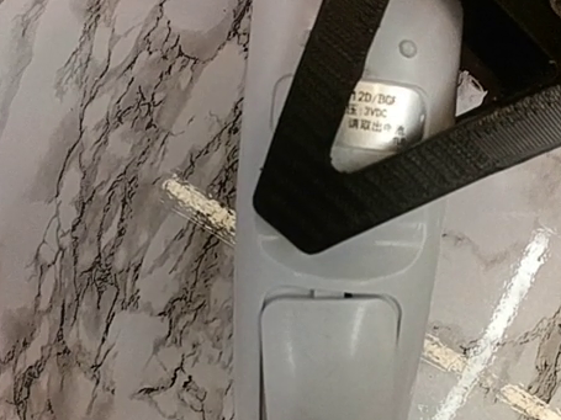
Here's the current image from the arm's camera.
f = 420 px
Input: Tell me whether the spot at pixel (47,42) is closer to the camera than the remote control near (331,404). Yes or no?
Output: No
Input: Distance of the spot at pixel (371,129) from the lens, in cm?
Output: 7.1 centimetres
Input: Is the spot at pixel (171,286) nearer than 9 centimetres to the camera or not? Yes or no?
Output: No
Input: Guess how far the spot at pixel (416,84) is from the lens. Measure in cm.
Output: 7.1 centimetres
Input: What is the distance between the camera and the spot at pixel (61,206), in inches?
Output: 7.8 inches
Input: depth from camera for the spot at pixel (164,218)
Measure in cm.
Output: 19.1 centimetres
